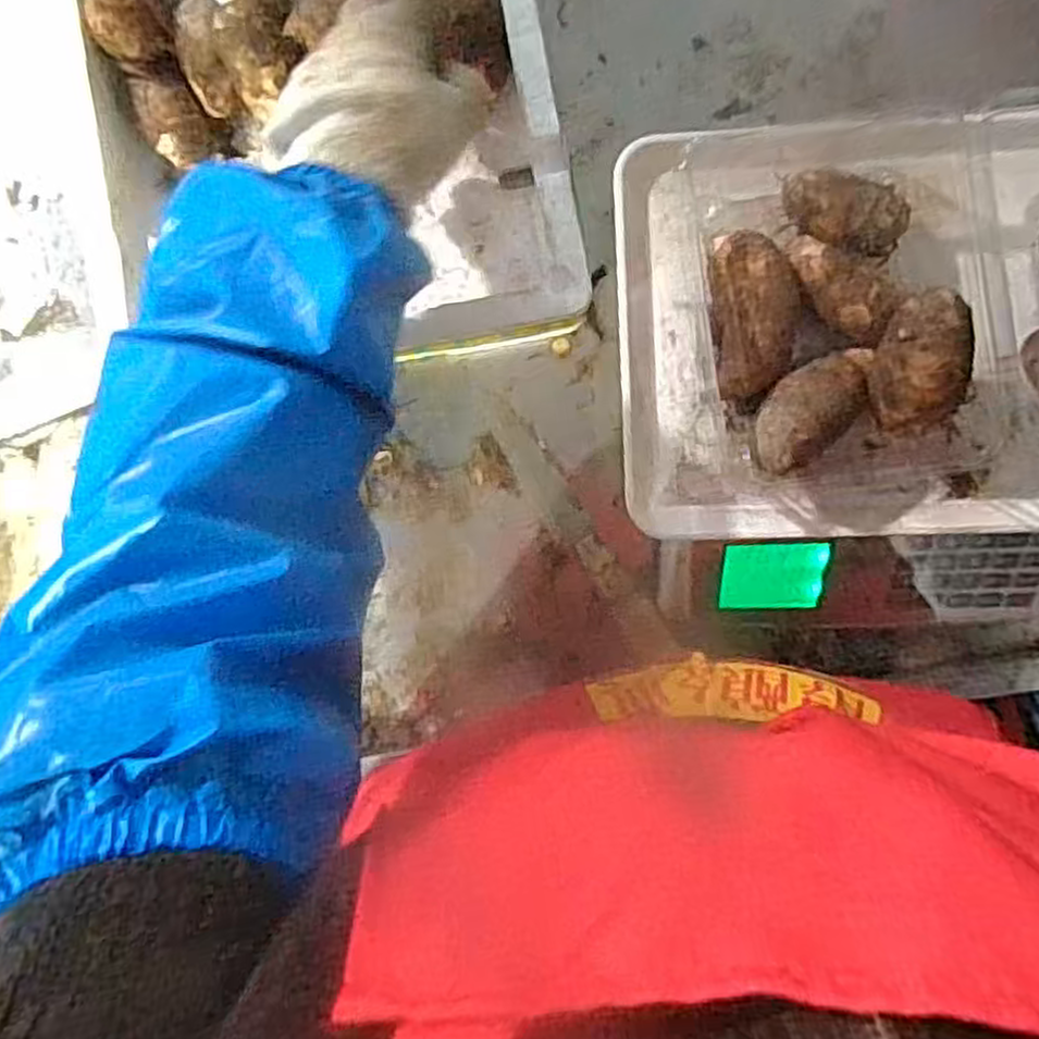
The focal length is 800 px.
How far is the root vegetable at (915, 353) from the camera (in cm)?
36.5
